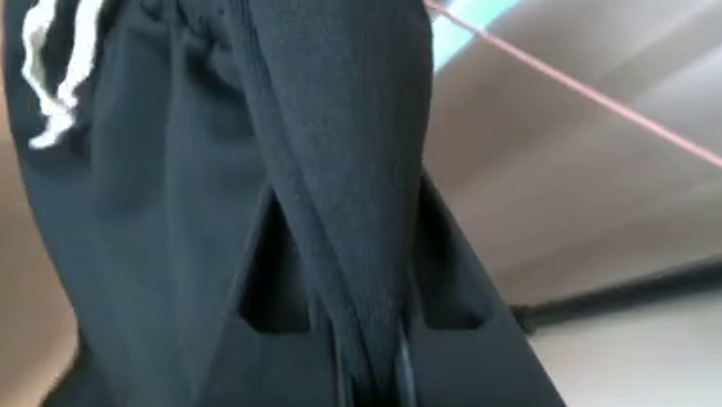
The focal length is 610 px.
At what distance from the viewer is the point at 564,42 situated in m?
0.691

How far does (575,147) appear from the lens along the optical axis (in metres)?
0.657

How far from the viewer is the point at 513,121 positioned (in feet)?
2.698

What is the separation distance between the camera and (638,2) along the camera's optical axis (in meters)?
0.624

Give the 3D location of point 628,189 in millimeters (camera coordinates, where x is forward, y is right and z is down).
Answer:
(651, 271, -16)

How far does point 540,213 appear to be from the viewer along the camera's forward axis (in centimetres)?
75.8

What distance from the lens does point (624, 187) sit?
2.145 feet

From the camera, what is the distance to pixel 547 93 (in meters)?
0.763

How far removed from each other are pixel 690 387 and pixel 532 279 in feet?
0.714

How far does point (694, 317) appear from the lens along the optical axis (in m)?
0.578

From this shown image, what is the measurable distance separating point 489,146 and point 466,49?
0.155 meters

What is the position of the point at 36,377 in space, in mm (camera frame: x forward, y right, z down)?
(1034, -578, 311)

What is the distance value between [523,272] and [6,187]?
3.070 ft

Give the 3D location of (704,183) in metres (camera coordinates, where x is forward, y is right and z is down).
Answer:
(0.576, 0.306, -0.019)

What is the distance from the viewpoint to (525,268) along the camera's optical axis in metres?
0.817

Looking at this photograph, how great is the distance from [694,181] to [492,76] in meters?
0.272

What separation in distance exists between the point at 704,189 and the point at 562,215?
18.0 centimetres

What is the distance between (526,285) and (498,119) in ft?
0.720
